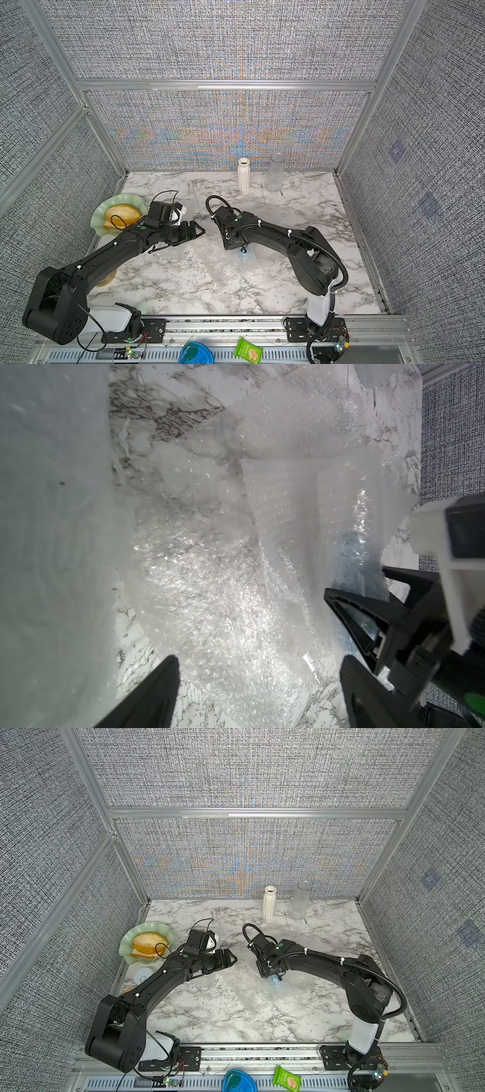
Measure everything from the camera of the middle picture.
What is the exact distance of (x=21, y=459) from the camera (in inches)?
5.04

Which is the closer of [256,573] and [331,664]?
[256,573]

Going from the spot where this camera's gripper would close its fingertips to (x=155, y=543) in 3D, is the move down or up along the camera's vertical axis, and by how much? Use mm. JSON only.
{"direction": "up", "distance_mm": 54}

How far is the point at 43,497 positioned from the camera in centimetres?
13.3

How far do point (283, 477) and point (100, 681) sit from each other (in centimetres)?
24.1

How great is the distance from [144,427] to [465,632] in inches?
9.86

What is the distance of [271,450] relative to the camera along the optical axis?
23.1 centimetres

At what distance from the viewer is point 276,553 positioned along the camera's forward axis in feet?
0.777

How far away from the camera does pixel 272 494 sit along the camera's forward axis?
232mm

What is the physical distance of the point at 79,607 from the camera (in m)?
0.142

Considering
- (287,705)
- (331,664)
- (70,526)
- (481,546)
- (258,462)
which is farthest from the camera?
(331,664)

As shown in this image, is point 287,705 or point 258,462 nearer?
point 258,462

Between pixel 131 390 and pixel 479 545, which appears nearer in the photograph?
pixel 479 545

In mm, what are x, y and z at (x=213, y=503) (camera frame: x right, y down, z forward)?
(-26, -36, 193)

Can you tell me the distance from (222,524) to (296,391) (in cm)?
18.9

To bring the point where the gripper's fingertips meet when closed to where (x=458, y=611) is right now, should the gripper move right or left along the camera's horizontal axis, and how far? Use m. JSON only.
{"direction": "right", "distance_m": 0.120}

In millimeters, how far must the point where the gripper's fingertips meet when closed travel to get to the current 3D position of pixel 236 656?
129

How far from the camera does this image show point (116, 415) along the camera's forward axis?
15.2 centimetres

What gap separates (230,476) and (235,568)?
0.086 meters

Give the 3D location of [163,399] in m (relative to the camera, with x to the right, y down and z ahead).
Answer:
(-0.062, -0.109, 0.168)

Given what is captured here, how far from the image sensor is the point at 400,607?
0.145 m

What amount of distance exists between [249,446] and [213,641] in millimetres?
187

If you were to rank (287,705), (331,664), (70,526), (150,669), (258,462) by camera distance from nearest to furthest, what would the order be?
(70,526), (150,669), (258,462), (287,705), (331,664)

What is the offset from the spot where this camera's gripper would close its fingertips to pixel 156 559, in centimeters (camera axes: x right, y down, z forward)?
(-7.5, -4.2, 7.3)

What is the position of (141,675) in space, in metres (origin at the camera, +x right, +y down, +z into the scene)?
(-0.078, 0.094, 0.163)

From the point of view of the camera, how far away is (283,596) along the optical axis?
9.66 inches

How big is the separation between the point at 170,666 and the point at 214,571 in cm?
11.1
